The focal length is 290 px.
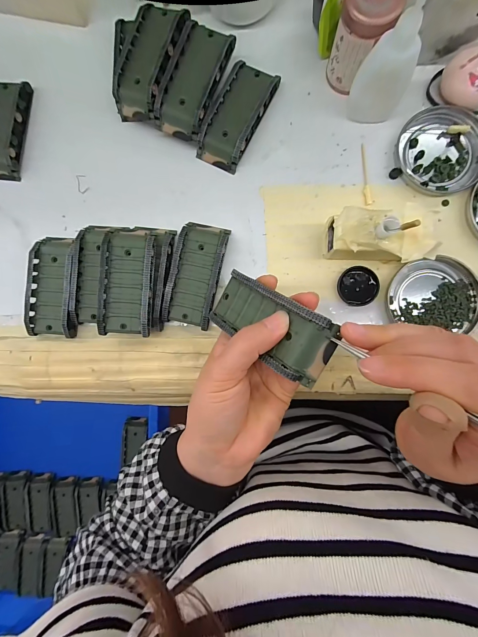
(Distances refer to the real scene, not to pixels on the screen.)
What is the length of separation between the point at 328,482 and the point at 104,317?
0.745 ft

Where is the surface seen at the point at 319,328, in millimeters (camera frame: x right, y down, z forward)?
(48, 6, 170)

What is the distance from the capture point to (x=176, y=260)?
0.262 m

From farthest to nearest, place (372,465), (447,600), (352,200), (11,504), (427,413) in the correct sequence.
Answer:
1. (11,504)
2. (352,200)
3. (372,465)
4. (447,600)
5. (427,413)

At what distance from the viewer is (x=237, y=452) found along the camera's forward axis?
0.624 feet

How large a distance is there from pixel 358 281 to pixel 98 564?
0.329 meters

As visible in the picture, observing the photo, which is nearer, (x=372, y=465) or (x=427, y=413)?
(x=427, y=413)

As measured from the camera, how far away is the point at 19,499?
0.504m

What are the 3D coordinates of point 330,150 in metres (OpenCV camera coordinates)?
(0.088, -0.162, 0.274)

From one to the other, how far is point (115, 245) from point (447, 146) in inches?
12.64

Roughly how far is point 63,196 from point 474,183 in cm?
39.5

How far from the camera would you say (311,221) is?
0.892 feet

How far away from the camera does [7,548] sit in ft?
1.664

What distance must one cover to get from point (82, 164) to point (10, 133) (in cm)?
7.2

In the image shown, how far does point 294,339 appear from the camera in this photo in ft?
0.578

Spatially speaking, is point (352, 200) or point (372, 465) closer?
point (372, 465)

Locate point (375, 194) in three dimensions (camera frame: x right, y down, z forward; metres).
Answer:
(0.128, -0.116, 0.267)

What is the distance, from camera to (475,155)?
264 millimetres

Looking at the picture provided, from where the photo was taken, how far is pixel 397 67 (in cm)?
22.0

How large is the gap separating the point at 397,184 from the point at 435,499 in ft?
0.847

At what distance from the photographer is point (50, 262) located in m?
0.276

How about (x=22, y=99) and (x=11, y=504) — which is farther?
(x=11, y=504)

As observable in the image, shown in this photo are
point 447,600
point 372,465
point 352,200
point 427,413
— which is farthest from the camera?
point 352,200
